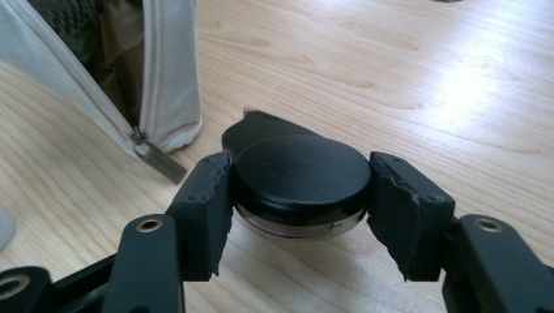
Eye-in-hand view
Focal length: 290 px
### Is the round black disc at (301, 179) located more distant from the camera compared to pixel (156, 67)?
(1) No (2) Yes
1

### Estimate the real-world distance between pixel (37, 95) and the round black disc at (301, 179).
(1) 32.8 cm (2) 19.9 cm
2

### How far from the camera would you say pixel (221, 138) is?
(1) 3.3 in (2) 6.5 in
2

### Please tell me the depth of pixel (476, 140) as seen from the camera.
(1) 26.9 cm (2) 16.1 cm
2

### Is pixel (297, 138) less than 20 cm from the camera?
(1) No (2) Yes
2

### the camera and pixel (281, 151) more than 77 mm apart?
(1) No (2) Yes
2

